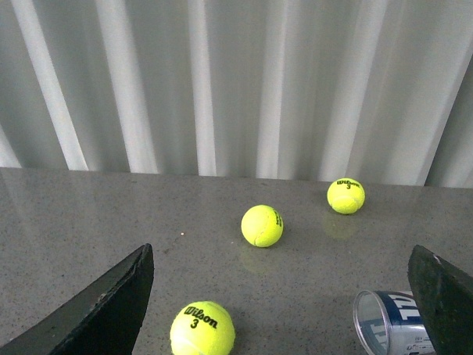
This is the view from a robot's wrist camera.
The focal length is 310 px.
> Is the yellow-green ball at column 202, row 330 within a radius of 200 mm around the gripper fingertips? Write 1 for yes and 0 for no.
0
> Tell me the along-axis distance from the gripper's tips to the can at column 389, row 328.
around 116 mm
> up/down in my cam frame to face the can at column 389, row 328
down
> For the next grasp on the can at column 389, row 328, shift left or shift right?
right
